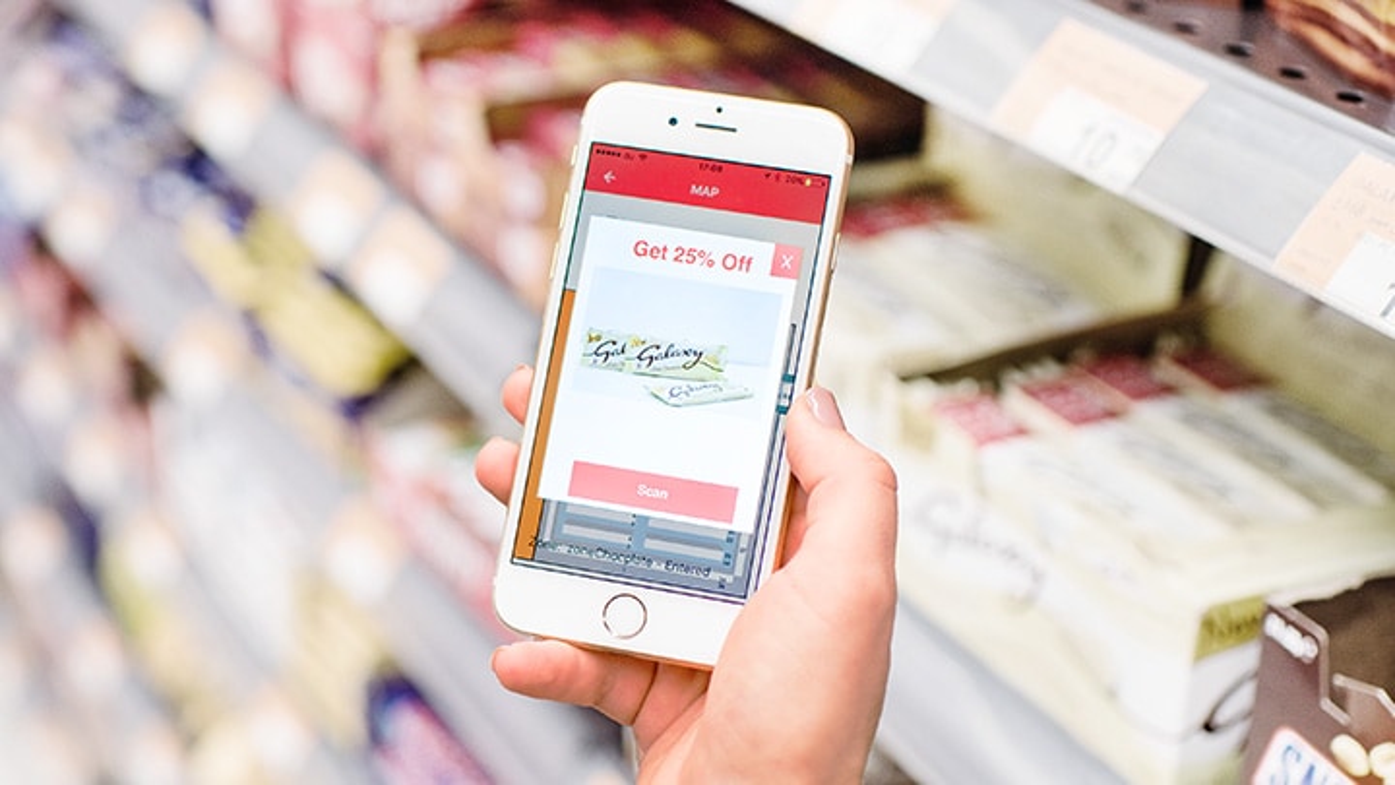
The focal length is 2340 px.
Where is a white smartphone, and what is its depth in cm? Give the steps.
Position in the image: (669, 367)
Endpoints: (611, 646), (733, 99)
Span in the image = √((733 − 611)² + (646 − 99)²) = 560 px
Real span ≈ 13.6 cm
Depth = focal length × real span / span in the image = 2340 × 13.6 / 560 = 56.8 cm
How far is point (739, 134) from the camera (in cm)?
57.5
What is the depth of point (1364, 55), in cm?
50.3
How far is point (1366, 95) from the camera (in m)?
0.498
